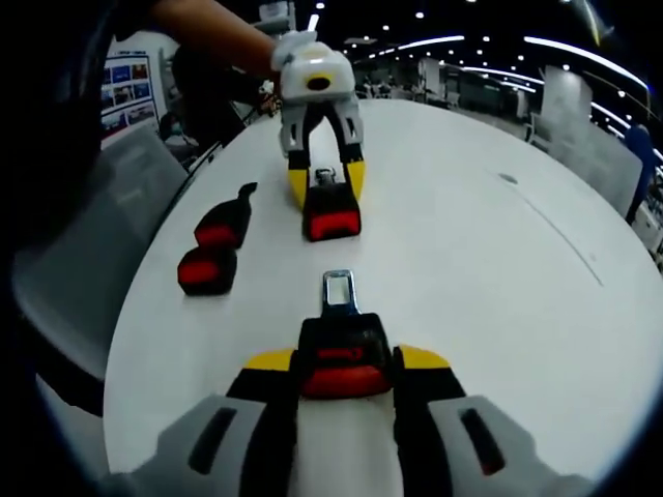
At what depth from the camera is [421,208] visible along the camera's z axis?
0.751ft

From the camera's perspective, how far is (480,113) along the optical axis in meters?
3.773

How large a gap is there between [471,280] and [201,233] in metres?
0.247

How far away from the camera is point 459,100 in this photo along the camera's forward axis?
3947mm

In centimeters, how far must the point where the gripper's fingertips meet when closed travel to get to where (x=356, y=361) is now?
3.0

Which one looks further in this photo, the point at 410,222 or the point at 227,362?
the point at 410,222

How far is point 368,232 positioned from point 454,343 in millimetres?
126

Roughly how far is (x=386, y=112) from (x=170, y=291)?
978 mm

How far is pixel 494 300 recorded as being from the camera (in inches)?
5.37

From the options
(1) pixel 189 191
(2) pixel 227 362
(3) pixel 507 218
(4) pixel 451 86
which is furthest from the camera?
(4) pixel 451 86

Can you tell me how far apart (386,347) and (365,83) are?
6912 mm

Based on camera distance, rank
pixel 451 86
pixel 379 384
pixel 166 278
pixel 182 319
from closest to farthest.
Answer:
pixel 379 384
pixel 182 319
pixel 166 278
pixel 451 86

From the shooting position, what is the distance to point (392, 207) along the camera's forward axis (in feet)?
0.763

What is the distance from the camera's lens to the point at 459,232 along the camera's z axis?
7.71 inches

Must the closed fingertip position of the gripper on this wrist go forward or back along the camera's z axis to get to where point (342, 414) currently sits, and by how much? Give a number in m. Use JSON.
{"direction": "back", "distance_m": 0.028}

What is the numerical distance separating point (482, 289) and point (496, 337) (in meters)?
0.043

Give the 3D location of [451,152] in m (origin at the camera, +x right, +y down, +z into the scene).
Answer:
(0.231, -0.209, 0.372)

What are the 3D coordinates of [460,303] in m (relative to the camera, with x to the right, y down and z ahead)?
(0.089, 0.037, 0.140)

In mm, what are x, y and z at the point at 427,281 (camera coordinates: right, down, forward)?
(69, 21, 159)

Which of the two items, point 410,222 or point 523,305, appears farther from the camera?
point 410,222

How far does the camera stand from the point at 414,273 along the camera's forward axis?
165 millimetres

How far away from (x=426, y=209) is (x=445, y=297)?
0.382 ft

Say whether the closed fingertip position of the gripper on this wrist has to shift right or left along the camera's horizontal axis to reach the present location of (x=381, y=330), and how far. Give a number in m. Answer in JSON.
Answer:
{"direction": "right", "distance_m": 0.020}

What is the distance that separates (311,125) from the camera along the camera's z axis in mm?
244

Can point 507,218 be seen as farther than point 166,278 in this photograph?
Yes

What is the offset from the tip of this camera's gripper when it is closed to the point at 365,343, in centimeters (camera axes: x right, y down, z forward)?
(1.0, -1.6, -2.0)

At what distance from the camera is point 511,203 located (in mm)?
231
